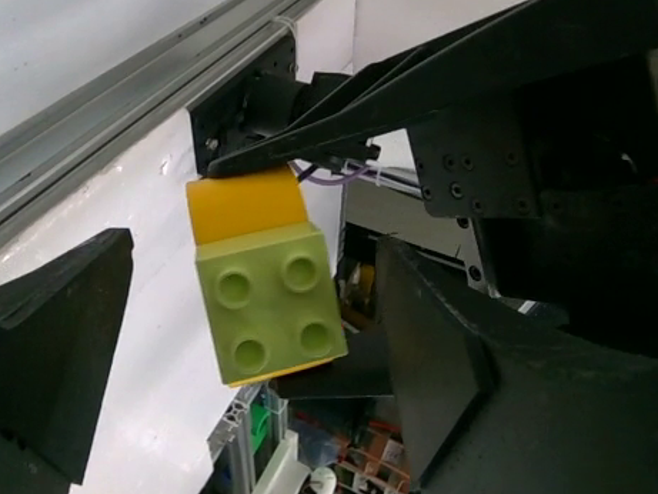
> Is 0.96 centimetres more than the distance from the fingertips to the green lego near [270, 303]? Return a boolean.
False
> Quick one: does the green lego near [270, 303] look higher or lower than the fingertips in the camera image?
Lower
